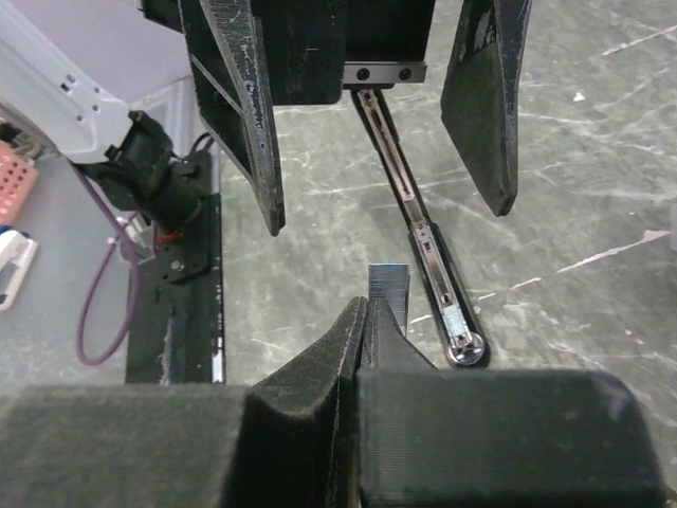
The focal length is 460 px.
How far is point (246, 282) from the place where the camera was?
52.1cm

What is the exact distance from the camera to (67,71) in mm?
427

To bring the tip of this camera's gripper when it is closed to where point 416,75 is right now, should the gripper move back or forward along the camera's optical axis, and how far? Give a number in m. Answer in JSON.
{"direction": "forward", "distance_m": 0.061}

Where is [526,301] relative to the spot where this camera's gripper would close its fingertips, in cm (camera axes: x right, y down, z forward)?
(15.3, 2.3, 23.5)

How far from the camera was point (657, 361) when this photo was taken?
321mm

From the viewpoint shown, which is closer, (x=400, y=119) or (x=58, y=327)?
(x=400, y=119)

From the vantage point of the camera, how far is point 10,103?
413 mm

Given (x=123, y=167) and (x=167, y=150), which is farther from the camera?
(x=167, y=150)

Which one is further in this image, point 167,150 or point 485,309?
point 167,150

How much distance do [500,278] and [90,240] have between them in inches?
21.62

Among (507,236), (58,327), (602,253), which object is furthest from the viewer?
(58,327)

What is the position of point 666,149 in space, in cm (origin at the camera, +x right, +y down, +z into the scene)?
(30.6, -9.7, 39.5)

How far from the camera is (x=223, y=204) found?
59.7 centimetres

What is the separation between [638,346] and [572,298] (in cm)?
6.1

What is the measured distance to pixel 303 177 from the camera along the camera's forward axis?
0.56 m

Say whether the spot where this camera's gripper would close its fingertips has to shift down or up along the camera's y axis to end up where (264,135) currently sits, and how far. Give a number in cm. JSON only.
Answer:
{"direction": "up", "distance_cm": 5.4}

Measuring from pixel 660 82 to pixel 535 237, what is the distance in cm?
21.6

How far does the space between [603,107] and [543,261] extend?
18.8 cm

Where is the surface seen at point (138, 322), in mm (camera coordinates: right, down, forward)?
(-226, 78, 548)

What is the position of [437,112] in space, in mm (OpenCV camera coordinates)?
(117, -166, 529)

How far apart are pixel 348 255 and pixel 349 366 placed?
39.3cm

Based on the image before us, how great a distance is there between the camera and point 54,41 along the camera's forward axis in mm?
702

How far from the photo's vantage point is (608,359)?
336mm

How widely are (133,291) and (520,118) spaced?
48.9 cm

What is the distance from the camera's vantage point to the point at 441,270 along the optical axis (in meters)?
0.41

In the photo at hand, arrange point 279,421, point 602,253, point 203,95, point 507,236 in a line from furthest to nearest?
point 507,236, point 602,253, point 203,95, point 279,421

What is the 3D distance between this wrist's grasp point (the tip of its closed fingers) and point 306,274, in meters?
0.35
